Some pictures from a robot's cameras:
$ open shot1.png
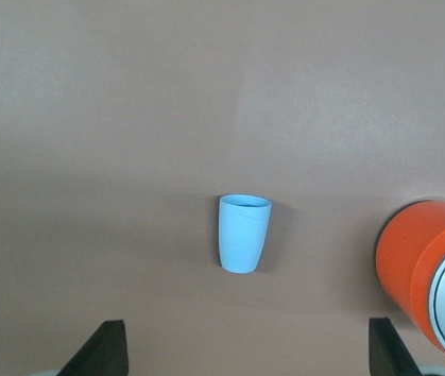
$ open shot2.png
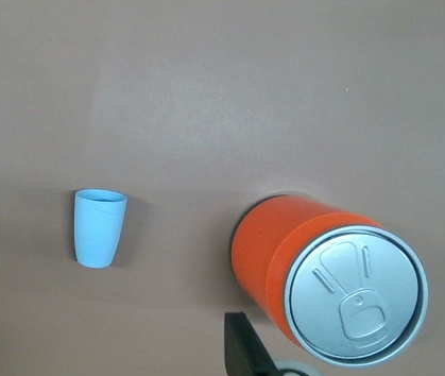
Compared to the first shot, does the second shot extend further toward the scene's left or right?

right

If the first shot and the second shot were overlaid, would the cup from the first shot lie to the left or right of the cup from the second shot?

right

